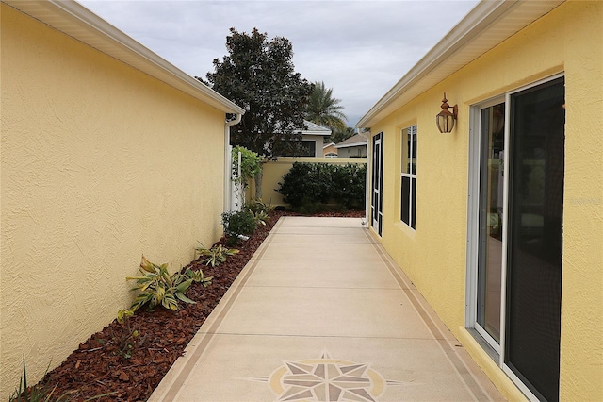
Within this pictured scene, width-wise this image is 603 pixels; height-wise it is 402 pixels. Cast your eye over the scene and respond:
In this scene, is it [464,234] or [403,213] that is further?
[403,213]

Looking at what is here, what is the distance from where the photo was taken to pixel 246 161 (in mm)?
13688

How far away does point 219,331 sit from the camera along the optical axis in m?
5.50

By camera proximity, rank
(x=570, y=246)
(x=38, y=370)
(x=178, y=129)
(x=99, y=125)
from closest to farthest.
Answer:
(x=570, y=246) → (x=38, y=370) → (x=99, y=125) → (x=178, y=129)

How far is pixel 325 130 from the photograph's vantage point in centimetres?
2456

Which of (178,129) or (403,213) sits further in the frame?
(403,213)

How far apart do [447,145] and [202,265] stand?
4631 mm

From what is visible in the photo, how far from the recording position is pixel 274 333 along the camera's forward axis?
5445 millimetres

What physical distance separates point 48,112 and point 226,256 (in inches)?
229

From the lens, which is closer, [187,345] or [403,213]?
[187,345]

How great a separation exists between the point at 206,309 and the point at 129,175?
178 centimetres

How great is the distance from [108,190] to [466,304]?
3.62 metres

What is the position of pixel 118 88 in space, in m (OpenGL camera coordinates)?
(-1.88, 1.16, -5.45)

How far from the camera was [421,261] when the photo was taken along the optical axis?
705 centimetres

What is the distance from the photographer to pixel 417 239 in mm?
7371

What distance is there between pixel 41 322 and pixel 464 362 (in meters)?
3.47

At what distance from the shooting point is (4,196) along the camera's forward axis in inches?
138

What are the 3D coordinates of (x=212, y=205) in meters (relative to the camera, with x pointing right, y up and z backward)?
(-1.74, -0.08, -10.36)

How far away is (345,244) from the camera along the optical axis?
37.4 ft

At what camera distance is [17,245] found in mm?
3656

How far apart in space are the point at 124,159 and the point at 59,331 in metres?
2.00

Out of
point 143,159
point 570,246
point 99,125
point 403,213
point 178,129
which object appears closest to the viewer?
point 570,246

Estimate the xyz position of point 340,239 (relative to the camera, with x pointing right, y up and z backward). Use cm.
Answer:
(90, -88, -1225)
